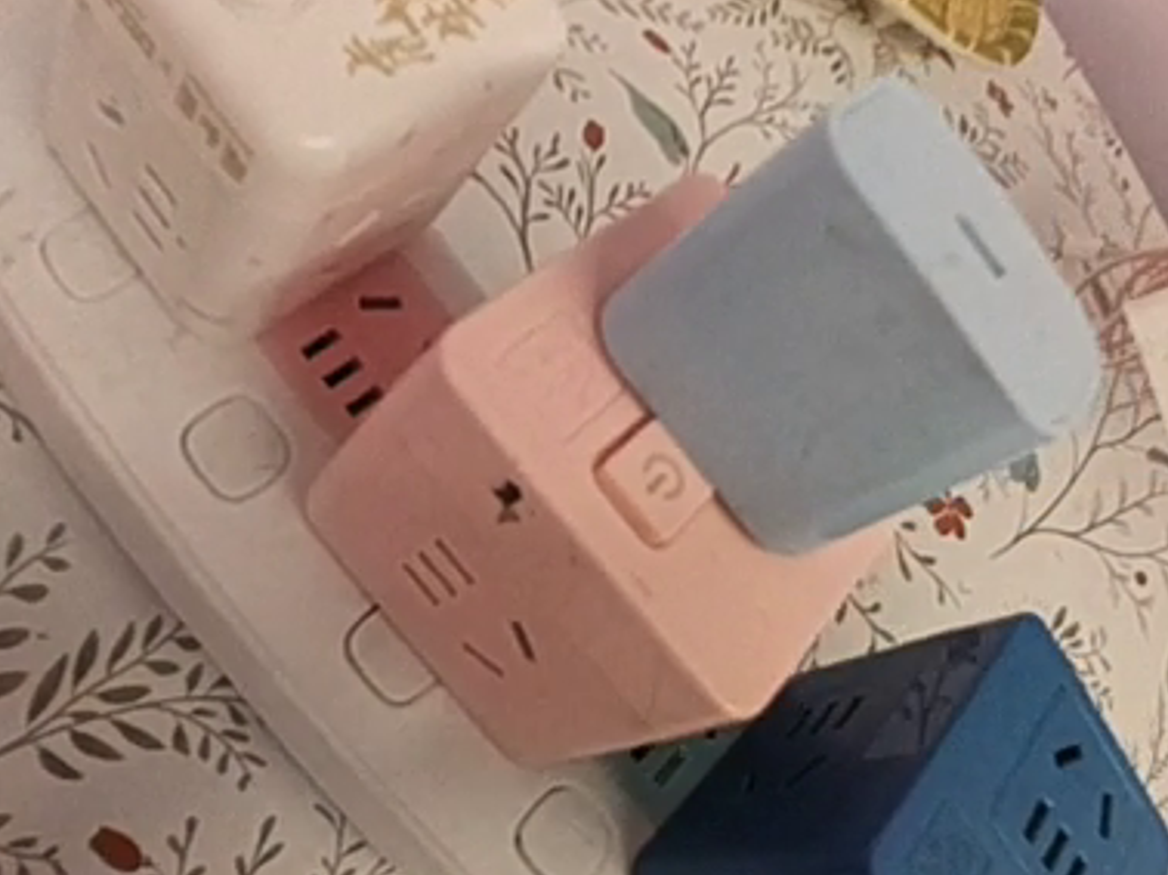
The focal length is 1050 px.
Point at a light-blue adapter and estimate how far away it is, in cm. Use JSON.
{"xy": [845, 323], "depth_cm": 10.4}
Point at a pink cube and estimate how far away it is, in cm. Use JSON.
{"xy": [551, 558], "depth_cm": 12.4}
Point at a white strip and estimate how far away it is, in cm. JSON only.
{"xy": [146, 360], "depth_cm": 14.9}
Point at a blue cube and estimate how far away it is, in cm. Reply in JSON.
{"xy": [906, 867], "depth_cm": 13.3}
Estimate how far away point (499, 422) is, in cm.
11.5
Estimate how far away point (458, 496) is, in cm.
12.7
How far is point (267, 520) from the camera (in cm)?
15.5
